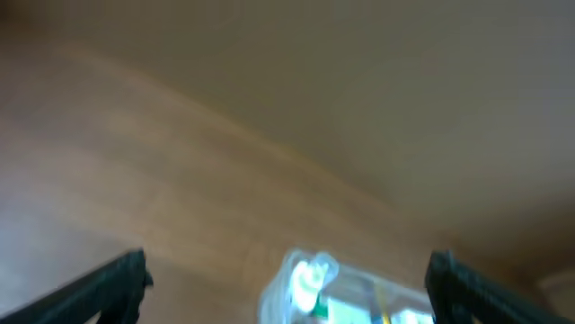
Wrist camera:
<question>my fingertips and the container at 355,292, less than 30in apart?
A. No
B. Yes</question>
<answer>B. Yes</answer>
